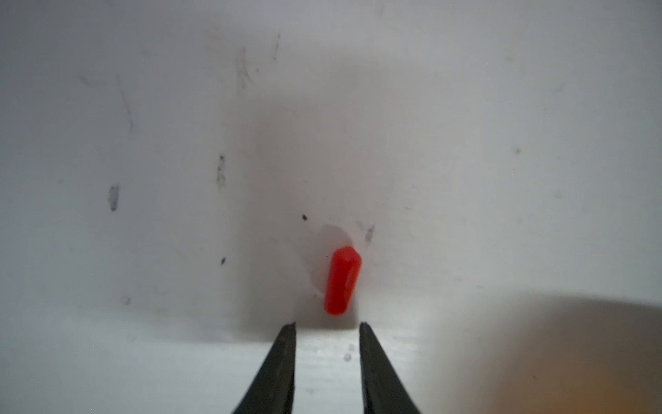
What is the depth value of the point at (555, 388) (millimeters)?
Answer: The depth is 117 millimeters.
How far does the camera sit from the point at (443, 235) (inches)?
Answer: Depth: 4.0 inches.
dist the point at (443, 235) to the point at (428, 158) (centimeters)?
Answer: I'd say 3.2 centimeters.
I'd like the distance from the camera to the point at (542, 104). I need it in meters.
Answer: Maybe 0.098 meters.
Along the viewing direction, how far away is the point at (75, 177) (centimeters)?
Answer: The depth is 8.4 centimeters.
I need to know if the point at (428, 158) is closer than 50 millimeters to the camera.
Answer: nope
